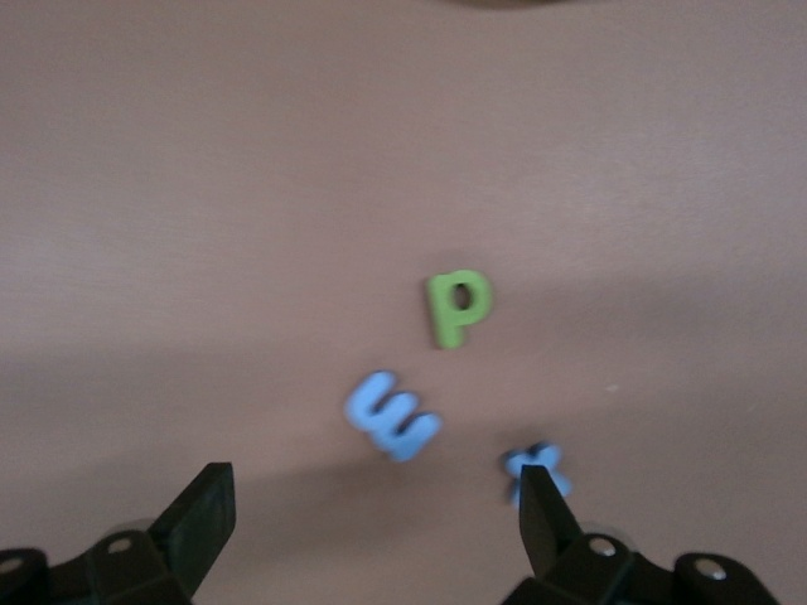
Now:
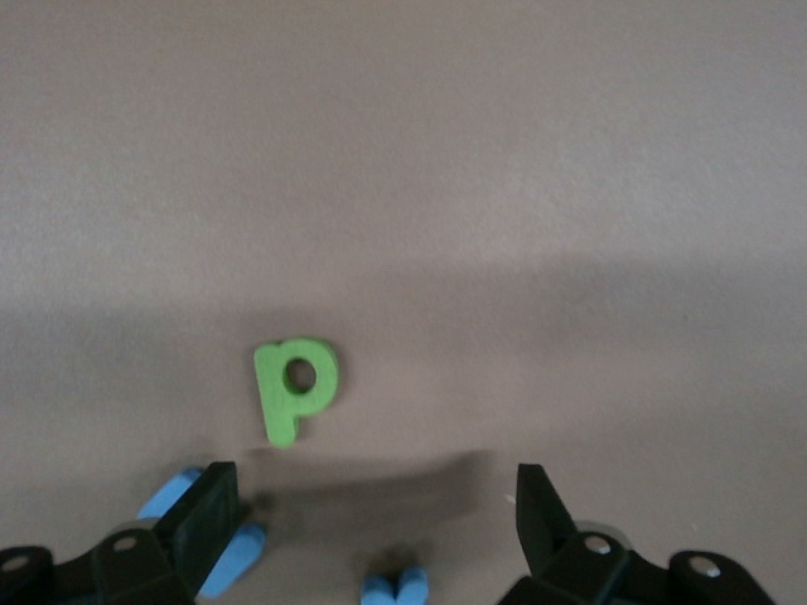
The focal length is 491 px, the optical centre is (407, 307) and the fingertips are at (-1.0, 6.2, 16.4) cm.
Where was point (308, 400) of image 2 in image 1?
[467, 315]
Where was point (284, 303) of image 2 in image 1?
[446, 246]
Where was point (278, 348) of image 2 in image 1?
[446, 277]
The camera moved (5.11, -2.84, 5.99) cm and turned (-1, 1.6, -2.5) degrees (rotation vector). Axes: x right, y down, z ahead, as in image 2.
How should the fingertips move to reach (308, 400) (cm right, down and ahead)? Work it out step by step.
Match in image 1: (467, 315)
Lens distortion: small
Without the rotation = (467, 315) rotated by (1, -1.6, 2.5) degrees = (453, 309)
Parallax in x = 453 - 308 = 145 px
Pixels from centre = 453 - 407 = 46 px
Depth = (focal length * move right - pixels from centre * move ahead) / parallax = (491 * 5.11 - 46 * 5.99) / 145 = (2509.01 - 275.54) / 145 = 2233.47 / 145 = 15.4 cm
Right of the camera = (x - centre x) * depth / focal length = (308 - 407) * 15.4 / 491 = -3.1 cm
Down from the camera = (y - centre y) * depth / focal length = (400 - 307) * 15.4 / 491 = 2.9 cm
From the fingertips = (right, down, depth) - fingertips = (-3.1, 2.9, 15.4) - (-1.0, 6.2, 16.4) = (-2.1, -3.3, -1.0) cm
Would the fingertips close on that exact spot? no
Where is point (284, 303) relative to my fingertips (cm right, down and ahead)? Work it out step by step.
Match in image 1: (446, 246)
Lens distortion: small
Without the rotation = (446, 246) rotated by (1, -1.6, 2.5) degrees = (435, 239)
Parallax in x = 435 - 284 = 151 px
Pixels from centre = 435 - 407 = 28 px
Depth = (focal length * move right - pixels from centre * move ahead) / parallax = (491 * 5.11 - 28 * 5.99) / 151 = (2509.01 - 167.72) / 151 = 2341.29 / 151 = 15.5 cm
Right of the camera = (x - centre x) * depth / focal length = (284 - 407) * 15.5 / 491 = -3.9 cm
Down from the camera = (y - centre y) * depth / focal length = (303 - 307) * 15.5 / 491 = -0.1 cm
From the fingertips = (right, down, depth) - fingertips = (-3.9, -0.1, 15.5) - (-1.0, 6.2, 16.4) = (-2.9, -6.3, -0.9) cm
Would the fingertips close on that exact spot? no
